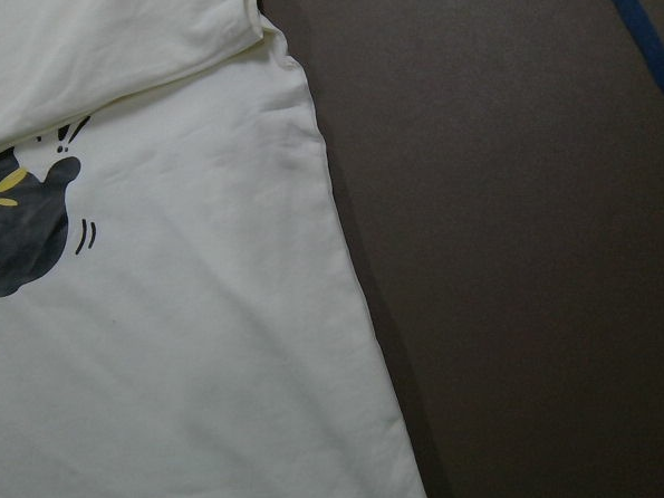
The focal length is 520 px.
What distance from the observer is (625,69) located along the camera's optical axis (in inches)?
9.25

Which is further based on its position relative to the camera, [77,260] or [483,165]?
[77,260]

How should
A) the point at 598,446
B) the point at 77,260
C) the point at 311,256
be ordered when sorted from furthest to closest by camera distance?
1. the point at 77,260
2. the point at 311,256
3. the point at 598,446

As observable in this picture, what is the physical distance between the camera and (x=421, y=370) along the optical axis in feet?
0.78

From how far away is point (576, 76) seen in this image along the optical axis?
241mm

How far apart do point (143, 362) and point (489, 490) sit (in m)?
0.18

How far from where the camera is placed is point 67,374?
29.4cm

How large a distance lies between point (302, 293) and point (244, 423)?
0.07 metres

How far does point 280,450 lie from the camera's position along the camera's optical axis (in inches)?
9.83

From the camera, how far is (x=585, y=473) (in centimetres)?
21.0

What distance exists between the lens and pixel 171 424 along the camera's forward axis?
0.27 metres

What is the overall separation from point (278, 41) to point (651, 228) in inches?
8.43

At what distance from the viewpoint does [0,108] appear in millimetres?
351

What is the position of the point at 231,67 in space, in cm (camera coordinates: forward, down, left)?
(30.4, -10.7, 5.9)

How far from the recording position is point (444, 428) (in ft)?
0.75

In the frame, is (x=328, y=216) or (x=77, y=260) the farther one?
(x=77, y=260)

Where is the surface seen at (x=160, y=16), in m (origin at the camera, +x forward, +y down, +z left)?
(0.324, -0.147, 0.108)

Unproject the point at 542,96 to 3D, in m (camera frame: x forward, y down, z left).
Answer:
(0.244, -0.072, -0.100)

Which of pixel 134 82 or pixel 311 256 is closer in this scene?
pixel 311 256

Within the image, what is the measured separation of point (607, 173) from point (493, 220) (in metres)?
0.05

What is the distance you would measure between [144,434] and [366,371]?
0.13 meters

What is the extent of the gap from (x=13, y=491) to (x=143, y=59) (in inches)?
10.43

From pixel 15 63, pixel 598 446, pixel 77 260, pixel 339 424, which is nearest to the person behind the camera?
pixel 598 446
